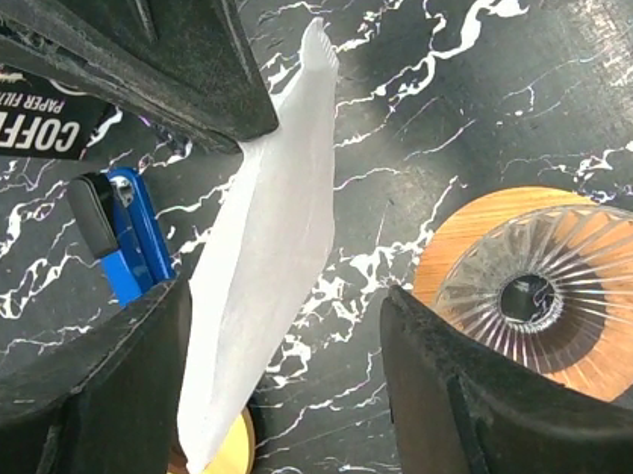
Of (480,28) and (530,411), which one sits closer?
(530,411)

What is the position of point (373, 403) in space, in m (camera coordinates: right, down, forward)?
(0.041, 0.120, 0.432)

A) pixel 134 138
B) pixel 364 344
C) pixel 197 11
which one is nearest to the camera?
pixel 197 11

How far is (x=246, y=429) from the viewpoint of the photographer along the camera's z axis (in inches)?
17.29

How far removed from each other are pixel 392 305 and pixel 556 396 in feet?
0.177

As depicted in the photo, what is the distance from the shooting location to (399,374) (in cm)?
12.4

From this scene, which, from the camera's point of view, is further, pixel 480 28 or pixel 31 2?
pixel 480 28

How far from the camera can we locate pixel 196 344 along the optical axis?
163 mm

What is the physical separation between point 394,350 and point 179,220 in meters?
0.372

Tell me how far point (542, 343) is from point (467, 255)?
5.3 centimetres

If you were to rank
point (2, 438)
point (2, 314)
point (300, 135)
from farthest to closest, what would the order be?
1. point (2, 314)
2. point (300, 135)
3. point (2, 438)

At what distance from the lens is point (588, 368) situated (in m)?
0.249

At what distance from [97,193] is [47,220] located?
11.6cm

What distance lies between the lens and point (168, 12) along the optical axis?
14.0 centimetres

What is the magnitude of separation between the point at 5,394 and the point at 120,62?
3.27 inches

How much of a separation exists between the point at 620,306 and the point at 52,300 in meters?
0.458

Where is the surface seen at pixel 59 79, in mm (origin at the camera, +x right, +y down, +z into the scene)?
(-67, -41, 151)

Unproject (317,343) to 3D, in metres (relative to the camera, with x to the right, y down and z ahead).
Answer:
(0.000, 0.078, 0.443)

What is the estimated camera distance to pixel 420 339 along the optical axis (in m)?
0.106

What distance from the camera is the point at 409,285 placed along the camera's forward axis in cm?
41.8

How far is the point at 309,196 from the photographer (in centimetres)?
18.4

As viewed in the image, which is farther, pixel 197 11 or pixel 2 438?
pixel 197 11

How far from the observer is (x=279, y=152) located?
0.533 ft
